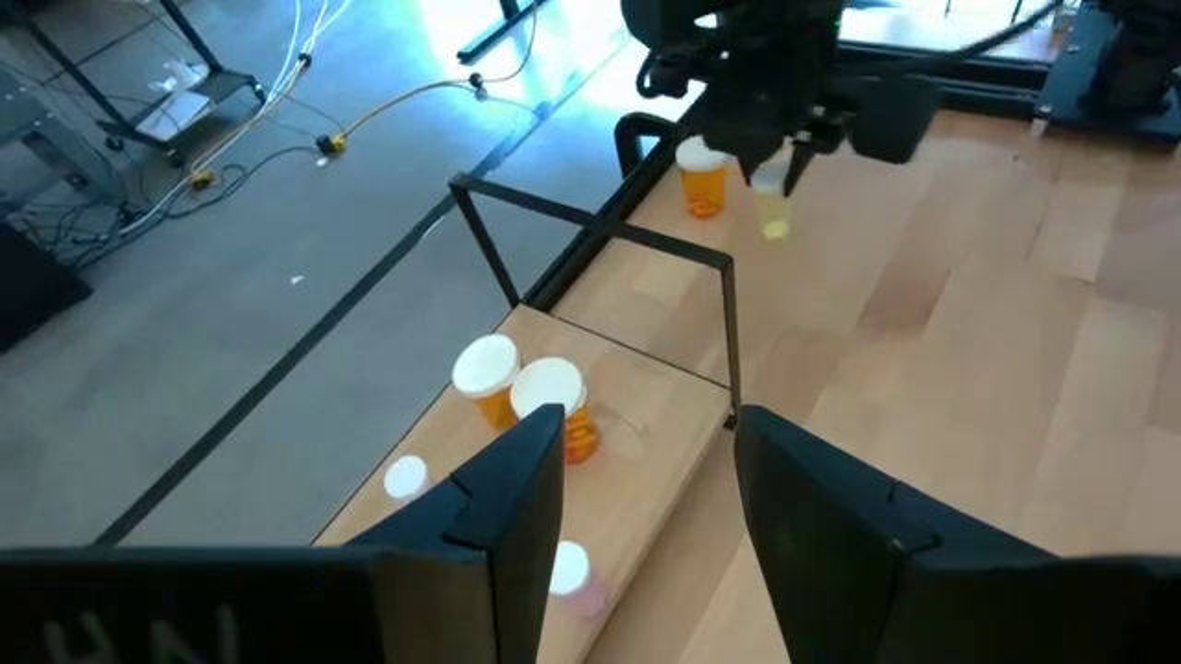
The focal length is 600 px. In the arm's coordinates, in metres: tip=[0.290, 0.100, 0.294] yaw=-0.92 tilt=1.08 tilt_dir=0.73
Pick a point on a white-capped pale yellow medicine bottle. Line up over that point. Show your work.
White-capped pale yellow medicine bottle: at (772, 203)
Spot straight below the gripper: below the picture
Gap right in the picture ≈ 0.102 m
Gap up in the picture ≈ 0.355 m
Picture right, in the arm's axes = (cos(yaw), sin(yaw)) = (cos(-0.92), sin(-0.92)) = (0.606, -0.796)
Picture up, in the arm's axes = (-sin(yaw), cos(yaw)) = (0.796, 0.606)
Move = gap right * picture right + gap up * picture up = 0.102 * (0.606, -0.796) + 0.355 * (0.796, 0.606) = (0.344, 0.134) m
New position = tip + move = (0.290, 0.100) + (0.344, 0.134) = (0.634, 0.234) m
Distance to move = sqrt(0.344^2 + 0.134^2) = 0.369 m
Lined up already (within 0.02 m)? 0.369 >= 0.02, so no
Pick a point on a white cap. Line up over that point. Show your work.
White cap: at (486, 367)
Spot straight below the gripper: below the picture
Gap right in the picture ≈ -0.111 m
Gap up in the picture ≈ 0.178 m
Picture right, in the arm's axes = (cos(yaw), sin(yaw)) = (cos(-0.92), sin(-0.92)) = (0.606, -0.796)
Picture up, in the arm's axes = (-sin(yaw), cos(yaw)) = (0.796, 0.606)
Move = gap right * picture right + gap up * picture up = -0.111 * (0.606, -0.796) + 0.178 * (0.796, 0.606) = (0.074, 0.196) m
New position = tip + move = (0.290, 0.100) + (0.074, 0.196) = (0.364, 0.296) m
Distance to move = sqrt(0.074^2 + 0.196^2) = 0.210 m
Lined up already (within 0.02 m)? 0.210 >= 0.02, so no
